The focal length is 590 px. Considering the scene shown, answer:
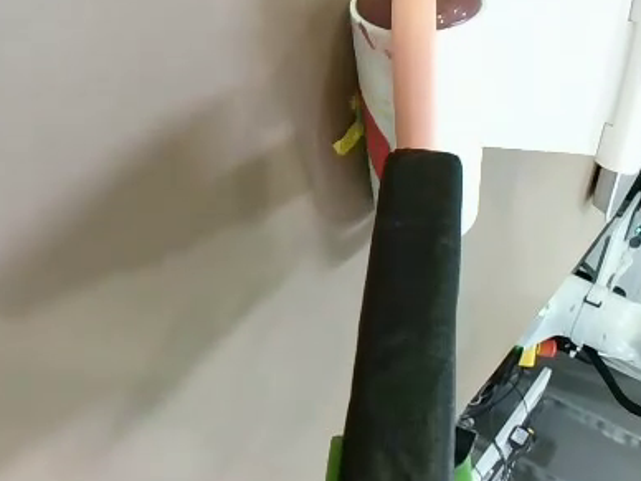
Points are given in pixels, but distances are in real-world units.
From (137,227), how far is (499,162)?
0.28 metres

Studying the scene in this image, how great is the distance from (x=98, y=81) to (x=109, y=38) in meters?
0.01

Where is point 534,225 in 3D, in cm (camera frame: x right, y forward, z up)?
(19.5, 52.3, 1.6)

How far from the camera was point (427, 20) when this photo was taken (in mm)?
156

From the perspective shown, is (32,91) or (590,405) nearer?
(32,91)

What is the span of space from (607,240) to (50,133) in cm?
221.2

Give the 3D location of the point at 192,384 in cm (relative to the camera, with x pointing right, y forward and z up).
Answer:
(-4.7, 20.8, -5.1)

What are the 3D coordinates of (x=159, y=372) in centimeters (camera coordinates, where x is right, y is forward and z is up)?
(-5.4, 19.1, -4.3)

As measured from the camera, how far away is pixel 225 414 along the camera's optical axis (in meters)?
0.23

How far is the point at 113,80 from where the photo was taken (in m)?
0.14

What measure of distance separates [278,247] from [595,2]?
204 millimetres

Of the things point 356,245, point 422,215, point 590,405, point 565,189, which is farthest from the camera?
point 590,405

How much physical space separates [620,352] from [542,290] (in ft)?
1.37

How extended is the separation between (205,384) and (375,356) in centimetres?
11.6

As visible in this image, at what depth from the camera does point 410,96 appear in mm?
161

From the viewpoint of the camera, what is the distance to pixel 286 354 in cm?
25.3

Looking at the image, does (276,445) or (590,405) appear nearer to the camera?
(276,445)

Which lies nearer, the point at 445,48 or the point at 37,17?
the point at 37,17

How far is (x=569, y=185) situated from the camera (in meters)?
0.59

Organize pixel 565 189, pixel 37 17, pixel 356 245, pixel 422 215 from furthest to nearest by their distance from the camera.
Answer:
pixel 565 189
pixel 356 245
pixel 422 215
pixel 37 17

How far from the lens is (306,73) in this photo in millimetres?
195

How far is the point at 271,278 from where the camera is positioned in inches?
8.81

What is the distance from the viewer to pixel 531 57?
0.925ft
